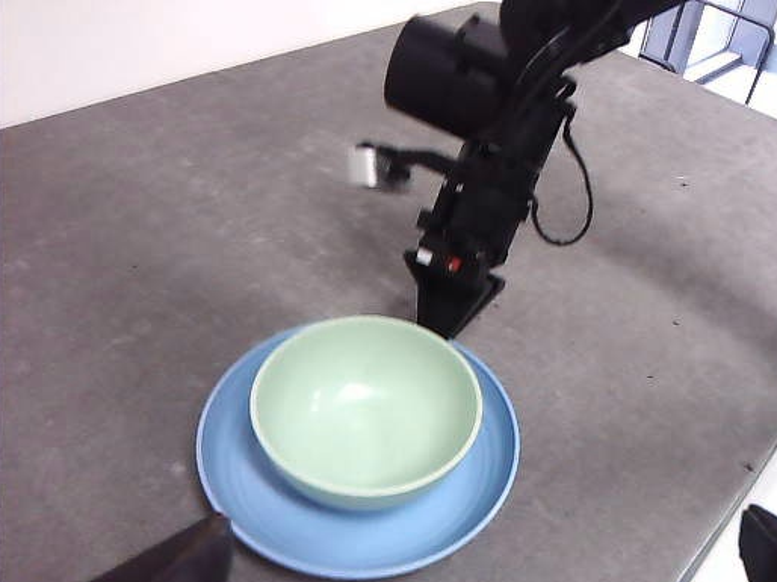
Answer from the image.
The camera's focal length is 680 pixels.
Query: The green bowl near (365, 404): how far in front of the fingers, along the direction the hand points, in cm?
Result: 34.3
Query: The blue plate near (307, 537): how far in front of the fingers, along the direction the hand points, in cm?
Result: 25.5
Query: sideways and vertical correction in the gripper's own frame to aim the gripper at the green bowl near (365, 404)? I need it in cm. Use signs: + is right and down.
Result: -9.0, 12.7
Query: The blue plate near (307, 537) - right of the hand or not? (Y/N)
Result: N.
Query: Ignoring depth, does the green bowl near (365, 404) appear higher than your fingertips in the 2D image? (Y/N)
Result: Y.
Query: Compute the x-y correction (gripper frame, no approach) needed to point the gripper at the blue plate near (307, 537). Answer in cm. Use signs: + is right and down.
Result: -11.3, 17.8
